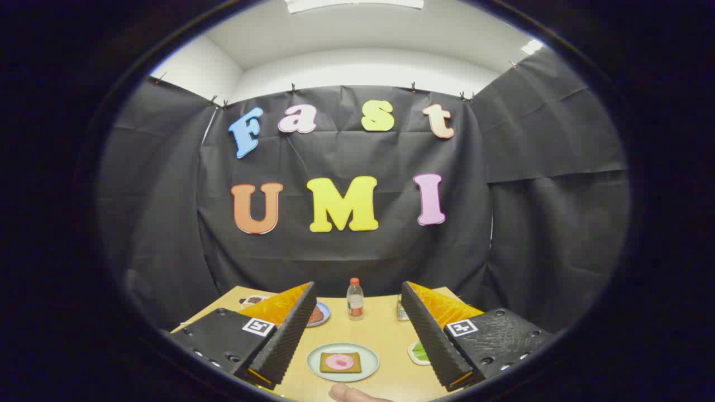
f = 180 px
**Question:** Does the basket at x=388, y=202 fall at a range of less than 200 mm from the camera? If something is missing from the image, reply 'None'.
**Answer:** None

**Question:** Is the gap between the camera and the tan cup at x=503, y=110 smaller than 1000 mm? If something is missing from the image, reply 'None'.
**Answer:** None

